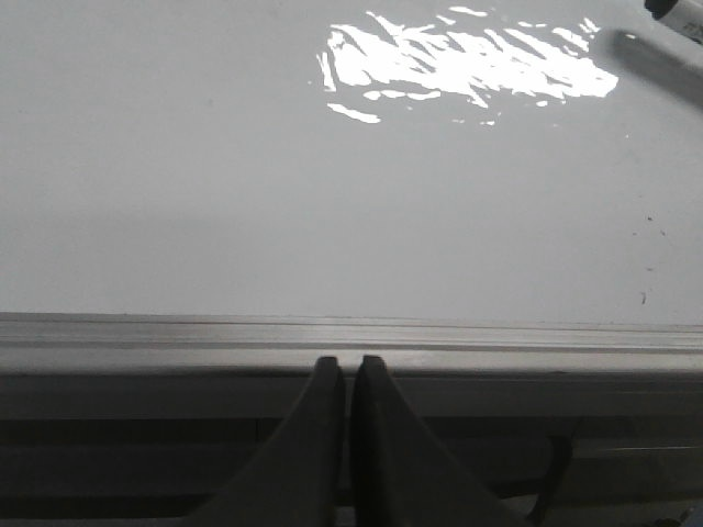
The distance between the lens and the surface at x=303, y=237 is 19.6 centimeters.
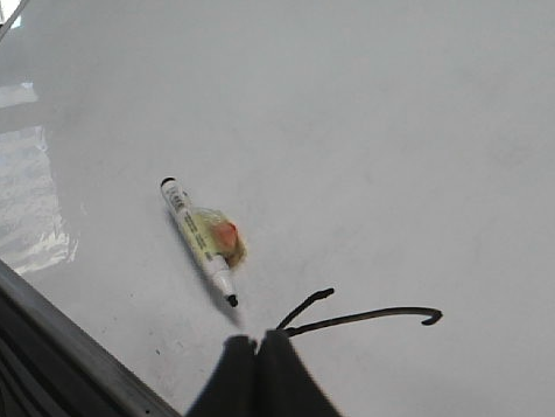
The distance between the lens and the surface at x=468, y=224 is 30.6 centimeters.
